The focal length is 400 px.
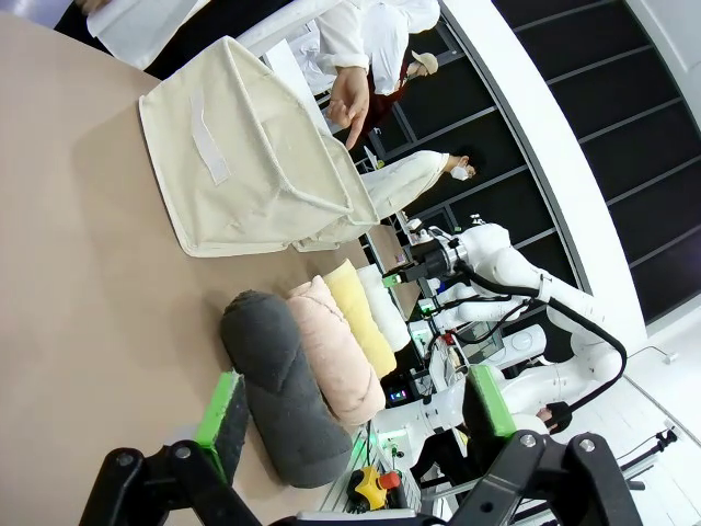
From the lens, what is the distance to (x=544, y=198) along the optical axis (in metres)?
3.940

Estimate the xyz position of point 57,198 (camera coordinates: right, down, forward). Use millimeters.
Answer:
(-232, -56, 252)

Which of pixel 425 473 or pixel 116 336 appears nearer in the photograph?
pixel 116 336

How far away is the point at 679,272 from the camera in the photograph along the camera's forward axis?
11.552 ft

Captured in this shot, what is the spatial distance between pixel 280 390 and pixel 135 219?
0.702 feet

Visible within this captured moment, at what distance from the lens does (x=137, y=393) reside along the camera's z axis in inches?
10.19

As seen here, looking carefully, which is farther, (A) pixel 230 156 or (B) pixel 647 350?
(B) pixel 647 350

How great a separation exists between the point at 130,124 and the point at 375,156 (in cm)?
406.4

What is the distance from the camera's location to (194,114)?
1.258ft

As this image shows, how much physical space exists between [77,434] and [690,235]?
5.263 metres

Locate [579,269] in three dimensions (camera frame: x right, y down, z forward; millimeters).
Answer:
(2531, -8, 3892)

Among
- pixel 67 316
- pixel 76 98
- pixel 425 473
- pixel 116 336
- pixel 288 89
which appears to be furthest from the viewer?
pixel 425 473

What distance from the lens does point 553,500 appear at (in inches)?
3.50

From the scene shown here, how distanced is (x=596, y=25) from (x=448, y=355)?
12.816ft

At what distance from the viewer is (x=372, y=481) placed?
77.5 cm

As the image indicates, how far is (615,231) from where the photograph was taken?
3650 mm

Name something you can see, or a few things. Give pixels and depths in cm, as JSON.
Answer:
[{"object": "dark grey towel", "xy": [274, 384], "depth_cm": 36.1}]

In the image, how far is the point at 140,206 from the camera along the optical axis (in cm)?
35.3
